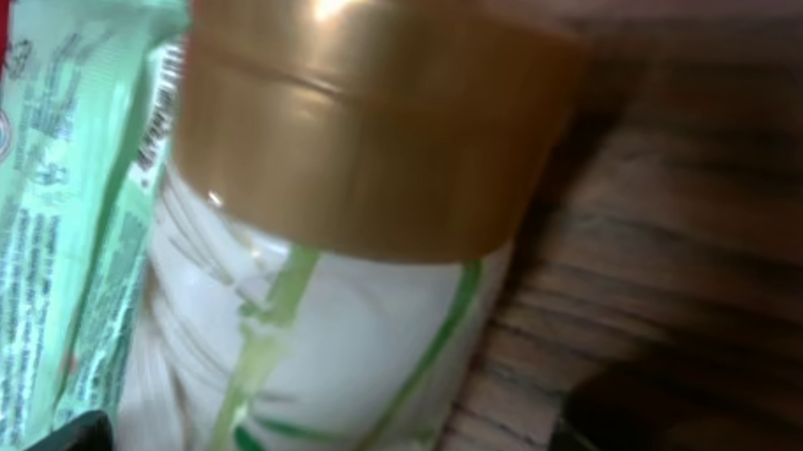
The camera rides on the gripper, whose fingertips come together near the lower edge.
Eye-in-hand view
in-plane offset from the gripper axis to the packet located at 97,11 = 5 cm left, 6 cm up
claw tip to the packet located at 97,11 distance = 10 cm
